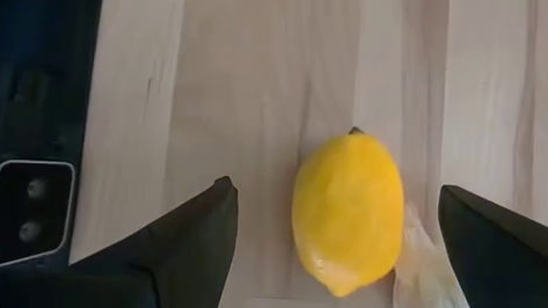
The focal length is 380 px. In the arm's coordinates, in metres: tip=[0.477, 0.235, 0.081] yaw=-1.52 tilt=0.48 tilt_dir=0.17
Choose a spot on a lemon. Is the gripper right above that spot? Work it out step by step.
Lemon: at (349, 210)
Going straight down, the gripper lands at: (343, 193)
Gap right in the picture: about 0.002 m
Gap up in the picture: about -0.006 m
Picture right, in the arm's axes = (cos(yaw), sin(yaw)) = (cos(-1.52), sin(-1.52)) = (0.051, -0.999)
Picture up, in the arm's axes = (-sin(yaw), cos(yaw)) = (0.999, 0.051)
Move = gap right * picture right + gap up * picture up = 0.002 * (0.051, -0.999) + (-0.006) * (0.999, 0.051) = (-0.006, -0.002) m
New position = tip + move = (0.477, 0.235) + (-0.006, -0.002) = (0.471, 0.233) m
Length of the move = sqrt((-0.006)^2 + (-0.002)^2) = 0.006 m
Lined up (within 0.02 m)? 0.006 < 0.02, so yes
